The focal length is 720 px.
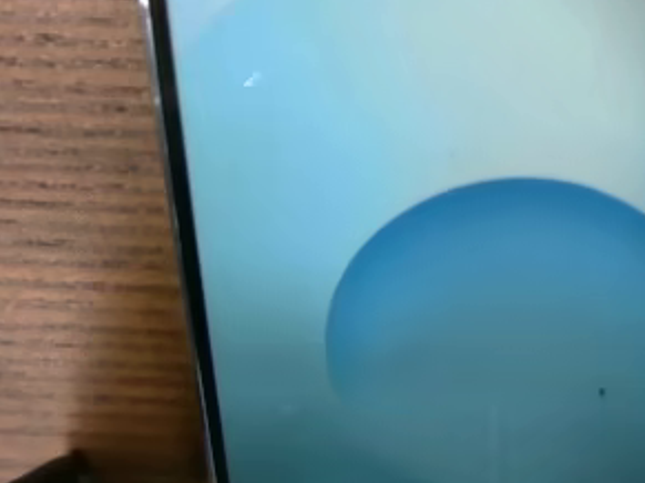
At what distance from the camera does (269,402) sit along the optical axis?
8.3 cm

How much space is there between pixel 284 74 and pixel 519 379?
0.04 m

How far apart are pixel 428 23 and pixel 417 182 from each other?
0.01 meters

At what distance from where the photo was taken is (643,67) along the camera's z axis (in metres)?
0.06

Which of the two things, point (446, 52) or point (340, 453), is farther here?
point (340, 453)

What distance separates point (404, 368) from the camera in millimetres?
78

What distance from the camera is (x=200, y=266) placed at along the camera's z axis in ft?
0.25

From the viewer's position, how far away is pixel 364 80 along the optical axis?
65mm

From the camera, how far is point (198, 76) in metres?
0.07

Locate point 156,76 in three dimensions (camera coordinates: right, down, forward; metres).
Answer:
(-0.015, -0.015, 0.070)

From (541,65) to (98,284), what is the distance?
0.188 feet

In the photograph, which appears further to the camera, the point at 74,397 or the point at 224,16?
the point at 74,397

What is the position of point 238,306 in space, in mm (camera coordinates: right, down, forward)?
(-8, 7, 78)

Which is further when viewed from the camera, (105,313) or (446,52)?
(105,313)

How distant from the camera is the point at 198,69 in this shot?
0.07 m

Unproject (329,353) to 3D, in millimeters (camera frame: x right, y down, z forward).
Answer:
(1, 12, 79)

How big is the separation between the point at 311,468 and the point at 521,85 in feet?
0.17

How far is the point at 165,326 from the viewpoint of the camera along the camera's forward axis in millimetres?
91

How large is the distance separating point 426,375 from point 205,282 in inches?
1.00

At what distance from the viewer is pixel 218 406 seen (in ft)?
0.28
